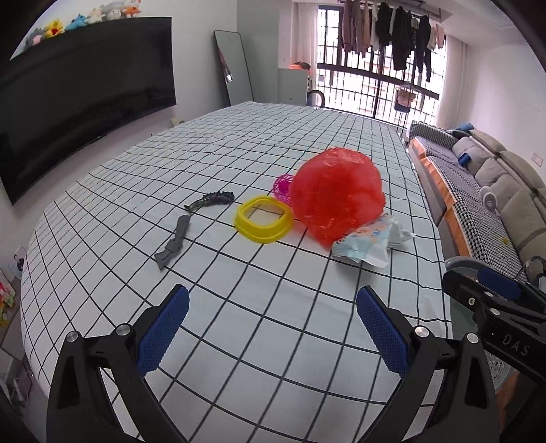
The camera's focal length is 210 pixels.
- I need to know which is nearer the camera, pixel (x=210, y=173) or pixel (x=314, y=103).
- Pixel (x=210, y=173).
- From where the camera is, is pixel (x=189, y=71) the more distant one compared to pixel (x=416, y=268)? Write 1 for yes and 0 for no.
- 1
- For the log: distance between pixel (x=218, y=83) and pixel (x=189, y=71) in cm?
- Approx. 43.3 cm.
